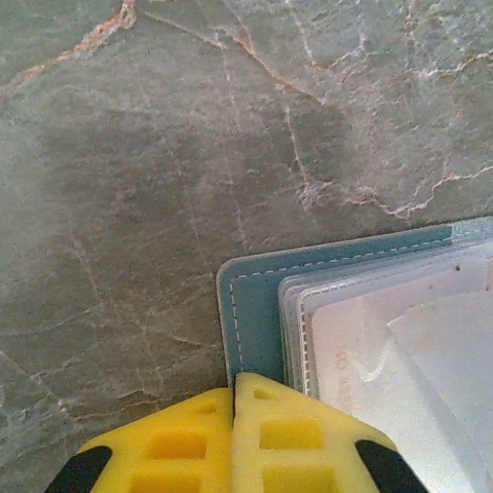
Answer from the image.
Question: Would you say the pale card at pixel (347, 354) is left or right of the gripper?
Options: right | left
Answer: right

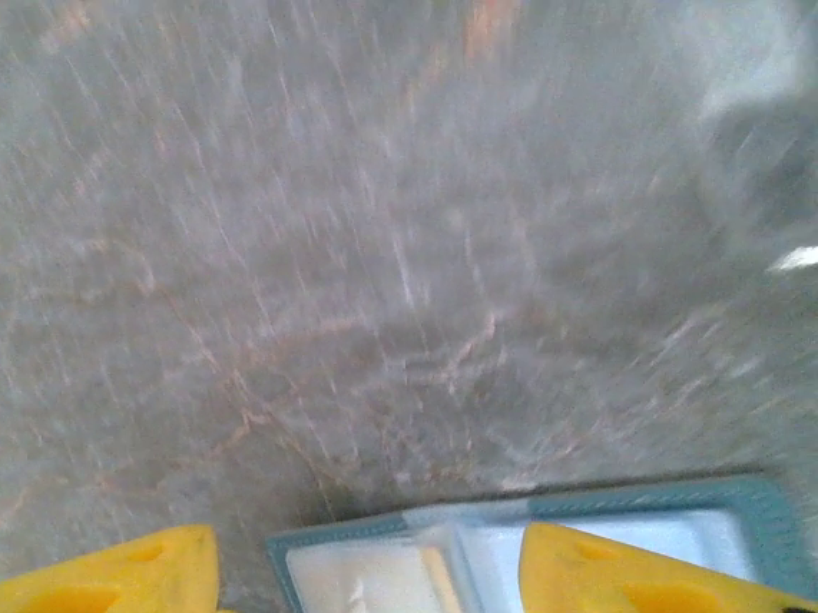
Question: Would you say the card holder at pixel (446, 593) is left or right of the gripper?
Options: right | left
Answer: right

